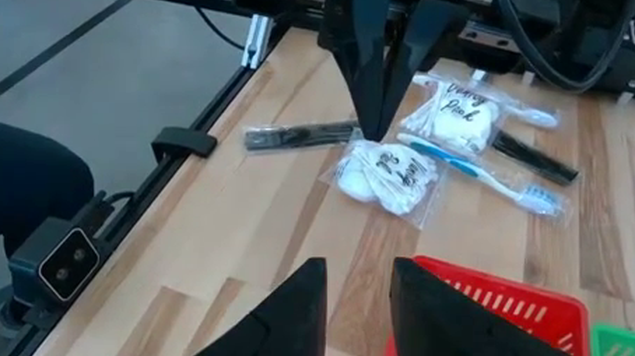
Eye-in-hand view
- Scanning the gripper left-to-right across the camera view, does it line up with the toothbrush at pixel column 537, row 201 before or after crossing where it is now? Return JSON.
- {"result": "after"}
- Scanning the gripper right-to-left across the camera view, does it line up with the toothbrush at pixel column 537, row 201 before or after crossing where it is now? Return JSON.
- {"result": "before"}
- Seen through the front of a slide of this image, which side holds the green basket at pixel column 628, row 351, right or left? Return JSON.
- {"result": "right"}
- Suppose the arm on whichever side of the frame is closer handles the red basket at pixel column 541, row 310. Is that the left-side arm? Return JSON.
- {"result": "no"}
